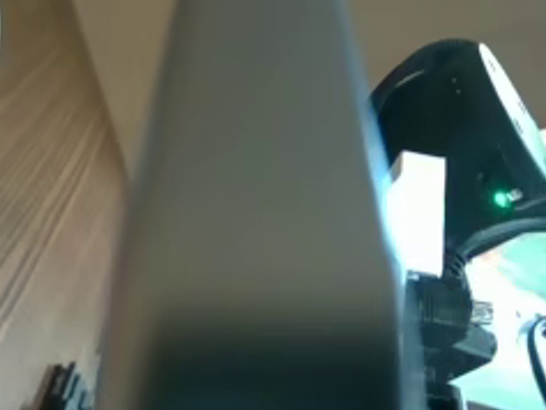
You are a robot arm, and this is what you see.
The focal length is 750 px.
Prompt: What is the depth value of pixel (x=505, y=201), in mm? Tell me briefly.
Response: Seen from the camera, pixel (x=505, y=201) lies at a depth of 231 millimetres.

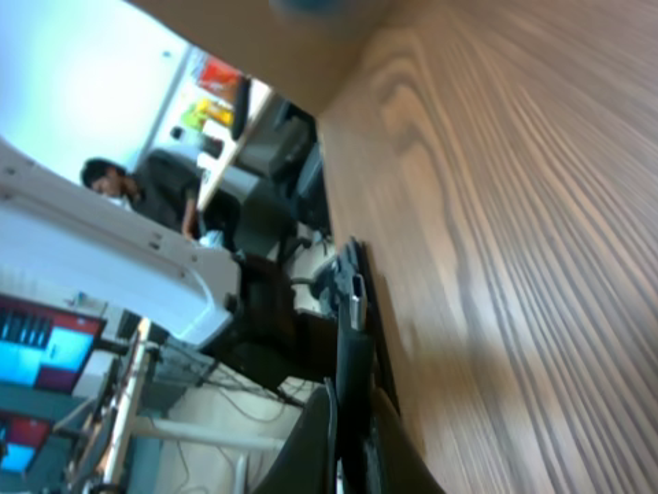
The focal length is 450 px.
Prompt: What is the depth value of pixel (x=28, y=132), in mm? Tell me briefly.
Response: Seen from the camera, pixel (x=28, y=132) lies at a depth of 2502 millimetres.

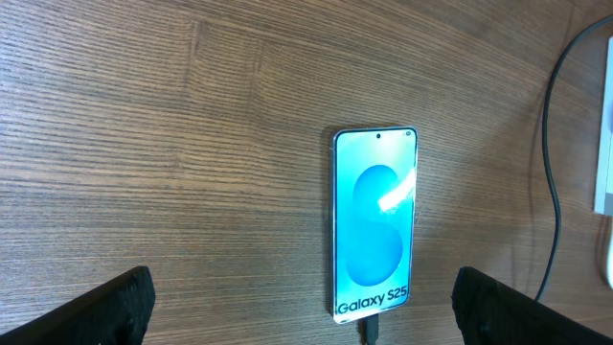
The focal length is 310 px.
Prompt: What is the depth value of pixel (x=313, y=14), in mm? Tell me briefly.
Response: Seen from the camera, pixel (x=313, y=14) lies at a depth of 193 millimetres.

